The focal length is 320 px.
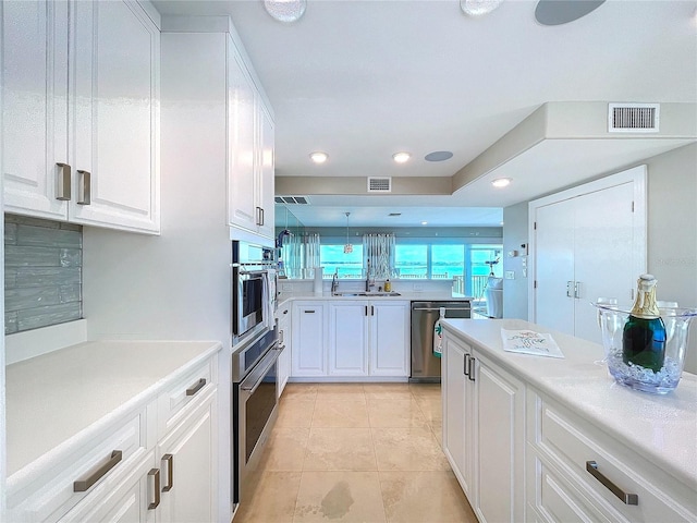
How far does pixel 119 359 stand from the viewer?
1182 millimetres

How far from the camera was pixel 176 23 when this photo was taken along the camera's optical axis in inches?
53.5

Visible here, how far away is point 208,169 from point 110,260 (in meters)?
0.59

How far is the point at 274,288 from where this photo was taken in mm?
1974

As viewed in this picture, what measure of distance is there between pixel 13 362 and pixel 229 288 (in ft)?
2.41

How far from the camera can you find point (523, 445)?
1.12m

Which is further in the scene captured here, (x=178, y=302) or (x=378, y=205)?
(x=378, y=205)

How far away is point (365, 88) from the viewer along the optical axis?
178cm

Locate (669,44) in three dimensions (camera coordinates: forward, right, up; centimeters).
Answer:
(144, 144, 97)

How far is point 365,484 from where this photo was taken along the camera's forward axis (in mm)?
1862

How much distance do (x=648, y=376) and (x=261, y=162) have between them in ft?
6.10

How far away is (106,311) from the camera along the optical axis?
1401 mm

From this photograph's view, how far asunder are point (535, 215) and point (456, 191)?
1.05 metres

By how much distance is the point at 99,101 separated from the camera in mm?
1062

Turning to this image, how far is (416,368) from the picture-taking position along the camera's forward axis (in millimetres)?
3422

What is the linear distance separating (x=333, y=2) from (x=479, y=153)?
6.45 feet

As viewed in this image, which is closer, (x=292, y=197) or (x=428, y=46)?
(x=428, y=46)

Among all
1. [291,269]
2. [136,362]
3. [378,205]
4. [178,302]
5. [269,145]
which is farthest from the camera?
[291,269]

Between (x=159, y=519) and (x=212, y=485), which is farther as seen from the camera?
(x=212, y=485)

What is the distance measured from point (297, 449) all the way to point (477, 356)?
145 cm

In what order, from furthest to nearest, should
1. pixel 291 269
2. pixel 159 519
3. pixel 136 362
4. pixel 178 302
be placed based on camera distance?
pixel 291 269 > pixel 178 302 > pixel 136 362 > pixel 159 519

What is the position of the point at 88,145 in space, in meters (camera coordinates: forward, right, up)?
(1.01, -0.82, 0.37)

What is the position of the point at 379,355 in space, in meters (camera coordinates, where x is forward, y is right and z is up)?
(3.43, 0.33, -1.01)
